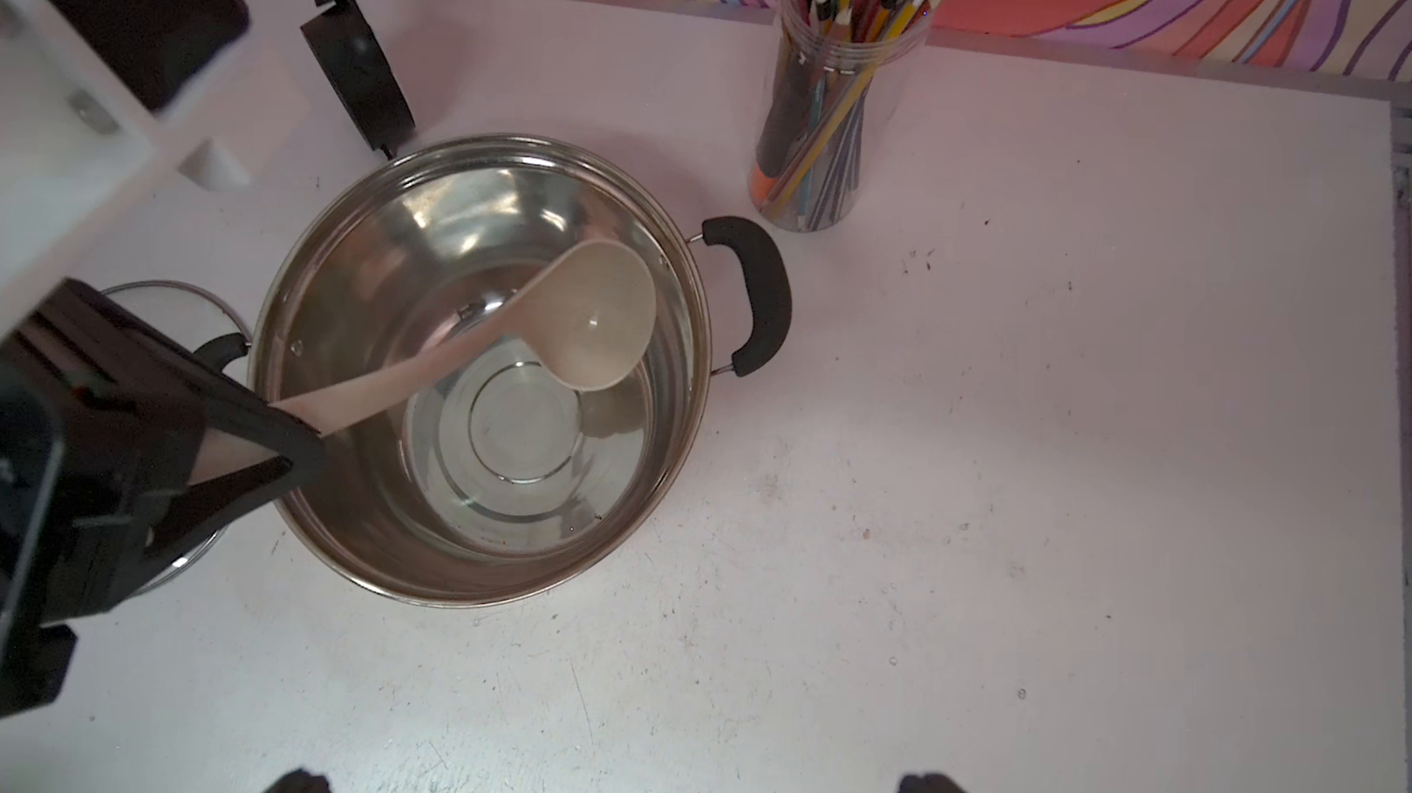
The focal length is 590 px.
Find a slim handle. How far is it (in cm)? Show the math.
Pixel: (732, 231)
Edge pixels: (734, 216), (768, 361)
Size in the image = √((768 - 734)² + (361 - 216)²) = 149 px
Real size ≈ 7.8 cm
Distance from the camera = focal length × real size / size in the image = 590 × 7.8 / 149 = 30.9 cm
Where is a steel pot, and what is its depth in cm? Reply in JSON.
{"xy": [493, 485], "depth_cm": 43.8}
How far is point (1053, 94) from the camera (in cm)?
45.8
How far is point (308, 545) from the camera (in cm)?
30.7
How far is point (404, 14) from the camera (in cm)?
54.0
